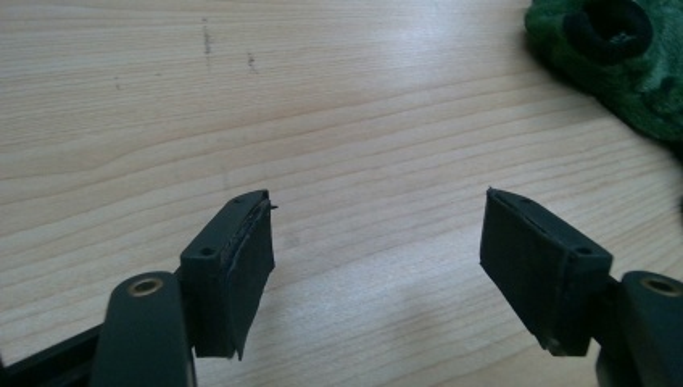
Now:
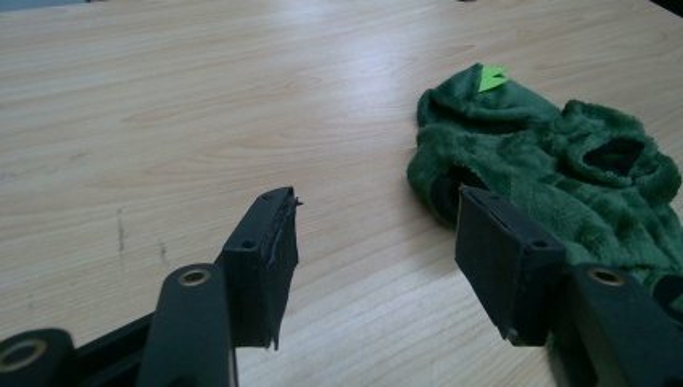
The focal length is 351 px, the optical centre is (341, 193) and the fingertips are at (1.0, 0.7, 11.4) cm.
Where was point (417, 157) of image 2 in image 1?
[538, 2]
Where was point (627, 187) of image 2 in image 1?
out of view
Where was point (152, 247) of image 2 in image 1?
[240, 55]
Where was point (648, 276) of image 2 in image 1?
out of view
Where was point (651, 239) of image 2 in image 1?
out of view
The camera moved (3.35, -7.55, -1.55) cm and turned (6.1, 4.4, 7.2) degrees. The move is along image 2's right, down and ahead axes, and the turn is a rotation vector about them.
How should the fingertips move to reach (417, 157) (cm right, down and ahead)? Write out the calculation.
In image 1: (538, 2)
Lens distortion: small
Without the rotation = (538, 2) rotated by (-6.1, -4.4, -7.2) degrees = (474, 34)
Shift in y = 34 − 157 = -123 px
Pixels from centre = 34 − 193 = -159 px
Depth = (focal length × move down − pixels from centre × move ahead) ÷ shift = (351 × (-7.55) − (-159) × (-1.55)) ÷ (-123) = (-2650.05 − 246.45) ÷ (-123) = -2896.5 ÷ (-123) = 23.5 cm
Right of the camera = (x − centre x) × depth ÷ focal length = (417 − 341) × 23.5 ÷ 351 = 5.1 cm
Down from the camera = (y − centre y) × depth ÷ focal length = (157 − 193) × 23.5 ÷ 351 = -2.4 cm
Offset = (right, down, depth) − fingertips = (5.1, -2.4, 23.5) − (1.0, 0.7, 11.4) = (4.1, -3.1, 12.1) cm
Is that point where the fingertips would close? no
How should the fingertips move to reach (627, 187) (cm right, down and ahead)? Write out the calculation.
In image 1: out of view, so can't triangulate
Depth by eye ≈ 22.6 cm
Right of the camera ≈ 18.6 cm
Down from the camera ≈ -0.4 cm
Offset = (right, down, depth) − fingertips = (18.6, -0.4, 22.6) − (1.0, 0.7, 11.4) = (17.6, -1.1, 11.2) cm
Is that point where the fingertips would close? no
